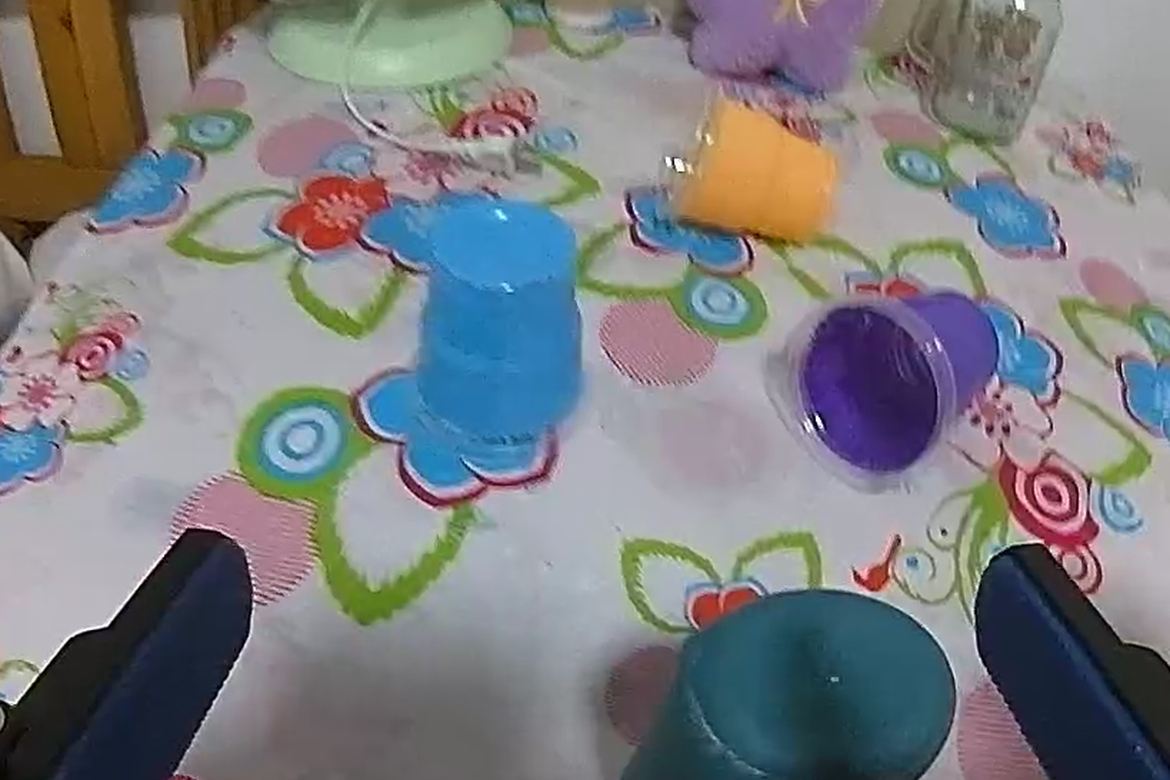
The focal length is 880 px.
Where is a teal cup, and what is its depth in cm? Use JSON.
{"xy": [779, 740], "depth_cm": 15.5}
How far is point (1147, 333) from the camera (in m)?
0.449
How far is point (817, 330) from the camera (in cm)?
35.4
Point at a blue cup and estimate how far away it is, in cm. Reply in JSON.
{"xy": [496, 333], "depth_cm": 30.5}
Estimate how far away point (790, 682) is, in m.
0.165
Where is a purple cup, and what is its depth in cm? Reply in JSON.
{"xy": [886, 383], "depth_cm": 38.1}
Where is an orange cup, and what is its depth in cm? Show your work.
Position in the image: (760, 179)
Endpoints: (688, 146), (831, 218)
Size in pixels = √((831 − 688)² + (218 − 146)²) = 160 px
True size ≈ 8.3 cm
Distance = focal length × true size ÷ size in pixels = 880 × 8.3 ÷ 160 = 45.7 cm
